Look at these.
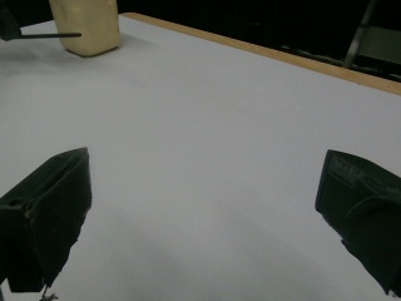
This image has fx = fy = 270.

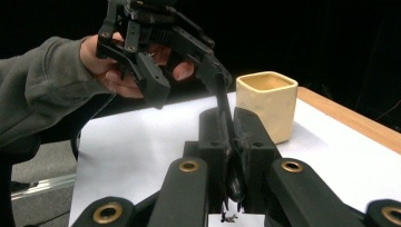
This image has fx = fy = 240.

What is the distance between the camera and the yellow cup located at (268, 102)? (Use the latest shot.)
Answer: 37.1 cm from the camera.
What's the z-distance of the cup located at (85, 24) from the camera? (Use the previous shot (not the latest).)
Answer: About 38.8 cm from the camera.
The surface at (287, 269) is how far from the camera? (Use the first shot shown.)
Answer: About 17.9 cm.
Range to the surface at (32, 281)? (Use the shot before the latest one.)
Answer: Depth: 6.3 cm.
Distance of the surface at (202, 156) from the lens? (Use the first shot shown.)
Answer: Roughly 25.7 cm from the viewpoint.
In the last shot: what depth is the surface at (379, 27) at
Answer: 128.8 cm, roughly.
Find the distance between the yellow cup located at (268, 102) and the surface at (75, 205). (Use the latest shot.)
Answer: roughly 31.4 cm
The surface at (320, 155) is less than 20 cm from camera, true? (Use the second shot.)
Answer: No
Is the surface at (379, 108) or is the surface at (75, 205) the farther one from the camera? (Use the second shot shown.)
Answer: The surface at (379, 108), it's more distant.
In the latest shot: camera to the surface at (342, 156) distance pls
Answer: Looks like 39.0 cm.
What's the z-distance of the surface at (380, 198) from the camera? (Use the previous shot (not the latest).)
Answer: I'd say 7.2 cm.
